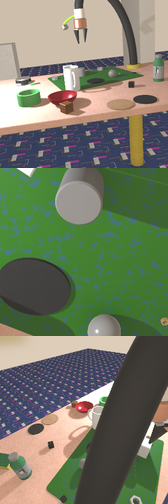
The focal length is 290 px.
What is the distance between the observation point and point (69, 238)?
319 mm

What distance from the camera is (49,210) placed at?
0.991 ft

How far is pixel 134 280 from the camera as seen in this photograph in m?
0.34

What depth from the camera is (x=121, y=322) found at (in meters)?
0.39

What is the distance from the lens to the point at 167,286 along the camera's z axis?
34.7 centimetres

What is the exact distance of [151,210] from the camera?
292 millimetres

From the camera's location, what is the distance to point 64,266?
13.45 inches

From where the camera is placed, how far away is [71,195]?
0.781 feet

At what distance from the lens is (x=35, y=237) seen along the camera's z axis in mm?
322
